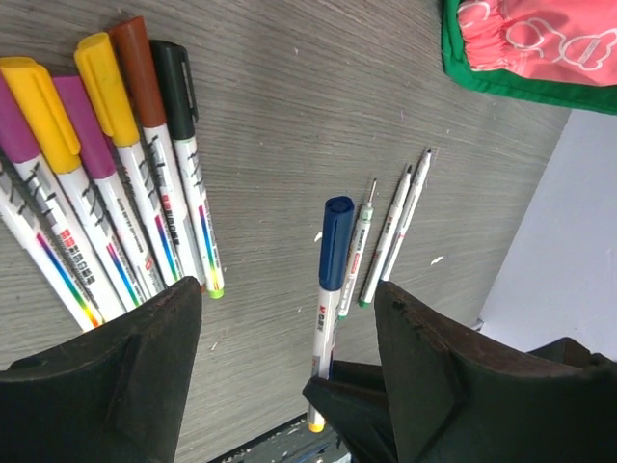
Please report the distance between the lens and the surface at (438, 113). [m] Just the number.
0.357

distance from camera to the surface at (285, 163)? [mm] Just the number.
253

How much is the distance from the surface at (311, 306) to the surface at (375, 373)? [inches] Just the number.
5.3

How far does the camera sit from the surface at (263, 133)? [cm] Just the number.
23.1

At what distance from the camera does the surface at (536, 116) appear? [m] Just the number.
0.535

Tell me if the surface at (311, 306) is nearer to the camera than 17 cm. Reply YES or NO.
NO

